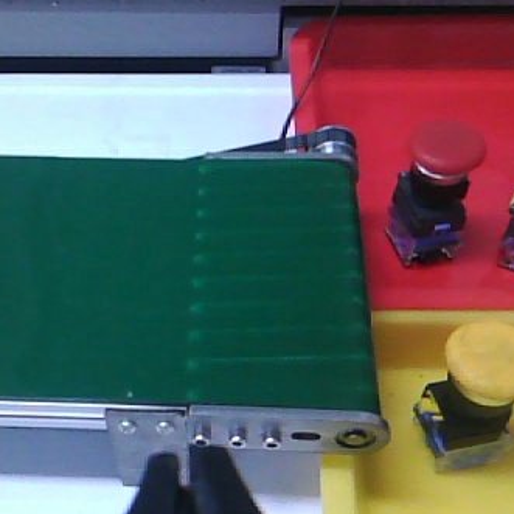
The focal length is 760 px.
2.4 cm: is the red mushroom-cap button near column 446, row 148 wider than that? Answer: yes
How far does the camera sit from the red mushroom-cap button near column 446, row 148 in cm? Answer in a sentence. Answer: As far as I can tell, the red mushroom-cap button near column 446, row 148 is 38.6 cm from the camera.
